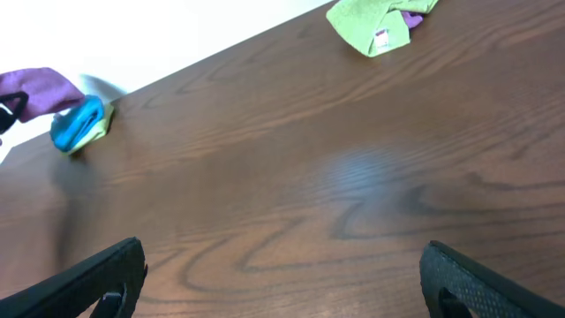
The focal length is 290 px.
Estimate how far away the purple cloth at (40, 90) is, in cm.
68.1
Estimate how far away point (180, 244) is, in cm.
44.8
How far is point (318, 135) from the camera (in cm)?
45.9
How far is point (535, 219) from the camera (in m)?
0.287
